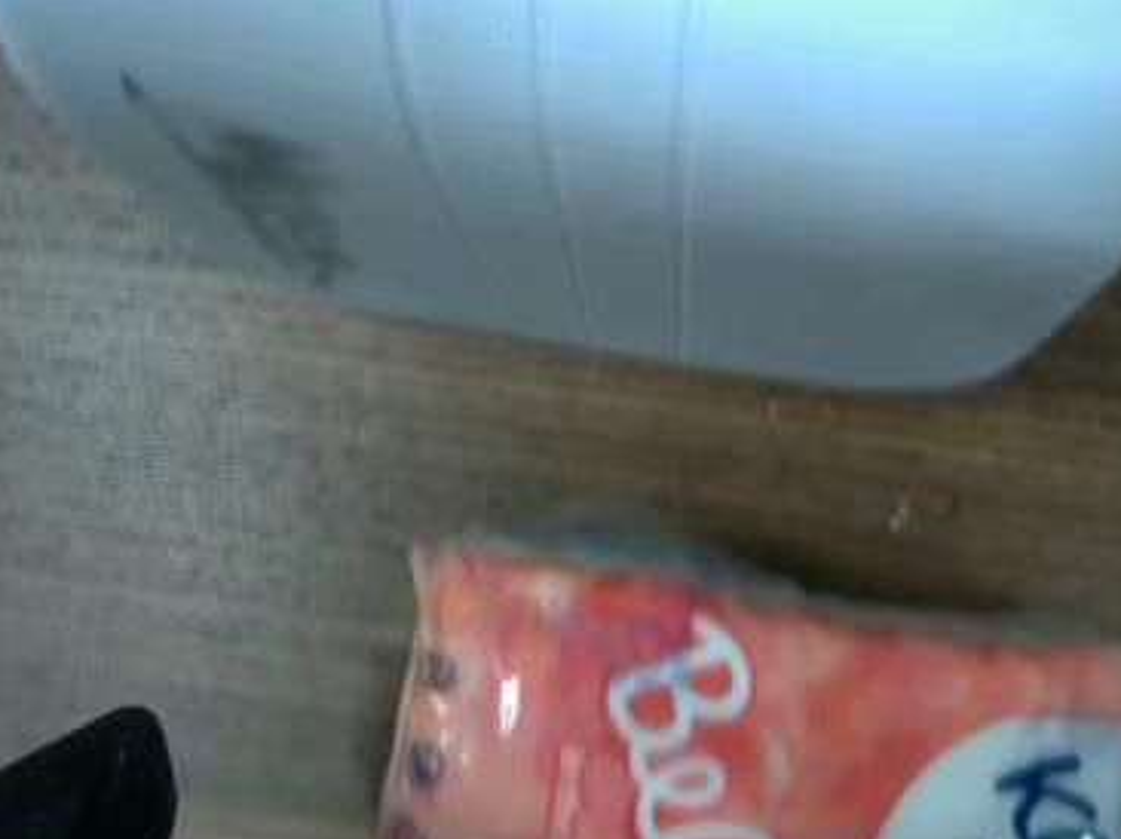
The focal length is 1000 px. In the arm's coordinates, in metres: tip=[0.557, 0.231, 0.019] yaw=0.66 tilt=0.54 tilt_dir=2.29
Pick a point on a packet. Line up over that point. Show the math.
Packet: pixel (715, 767)
Where the gripper would land: (646, 759)
Offset right in the picture ~ 0.006 m
Offset up in the picture ~ 0.001 m
Picture right, in the arm's axes = (cos(yaw), sin(yaw)) = (cos(0.66), sin(0.66)) = (0.790, 0.613)
Picture up, in the arm's axes = (-sin(yaw), cos(yaw)) = (-0.613, 0.790)
Move = offset right * picture right + offset up * picture up = 0.006 * (0.790, 0.613) + 0.001 * (-0.613, 0.790) = (0.004, 0.004) m
Target = tip + move = (0.557, 0.231) + (0.004, 0.004) = (0.561, 0.235) m
Length of the move = sqrt(0.004**2 + 0.004**2) = 0.006 m
Lined up already (within 0.02 m)? 0.006 < 0.02, so yes
